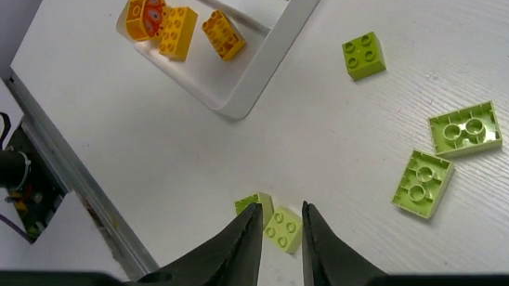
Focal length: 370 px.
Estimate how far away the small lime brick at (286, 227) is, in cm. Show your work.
True size ≈ 3.3 cm
Opposite edges: (277, 244), (295, 214)
Size in the image = √((295 - 277)² + (244 - 214)²) = 35 px
Distance = focal length × true size / size in the image = 370 × 3.3 / 35 = 34.9 cm
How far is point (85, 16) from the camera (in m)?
0.624
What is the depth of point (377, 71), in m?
0.338
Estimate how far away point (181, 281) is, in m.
0.073
